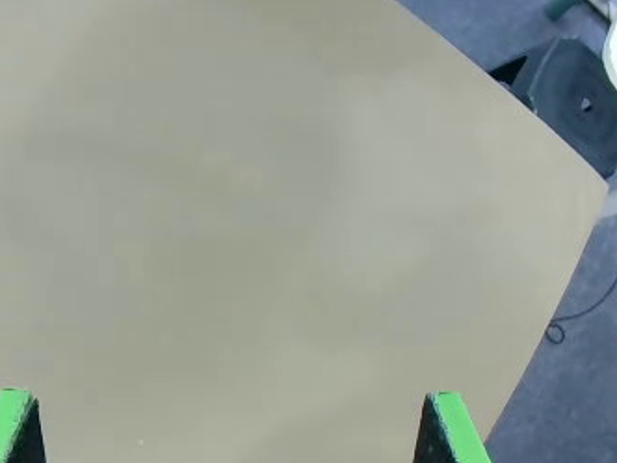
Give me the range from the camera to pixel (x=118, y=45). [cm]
58.9 cm
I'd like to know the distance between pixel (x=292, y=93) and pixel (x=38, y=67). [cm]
23.9 cm
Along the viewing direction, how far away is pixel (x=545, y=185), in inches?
27.7 in
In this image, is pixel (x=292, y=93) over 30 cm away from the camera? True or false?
true
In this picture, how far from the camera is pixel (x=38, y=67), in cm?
56.4 cm
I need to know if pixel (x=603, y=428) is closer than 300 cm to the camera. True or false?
true
